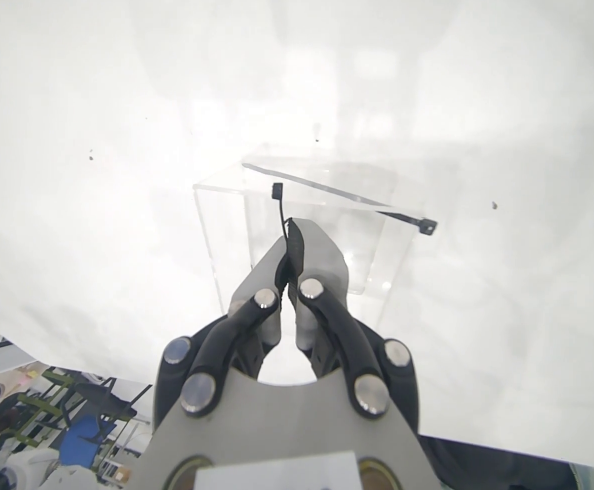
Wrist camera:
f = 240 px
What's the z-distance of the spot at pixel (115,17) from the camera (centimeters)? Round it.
about 10 centimeters

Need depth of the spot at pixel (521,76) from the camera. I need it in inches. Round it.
about 3 inches

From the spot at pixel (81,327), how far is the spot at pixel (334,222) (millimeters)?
about 421 millimeters

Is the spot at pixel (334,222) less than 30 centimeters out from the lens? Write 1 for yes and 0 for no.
1

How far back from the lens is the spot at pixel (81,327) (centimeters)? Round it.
about 33 centimeters

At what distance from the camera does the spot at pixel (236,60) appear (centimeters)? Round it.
about 10 centimeters

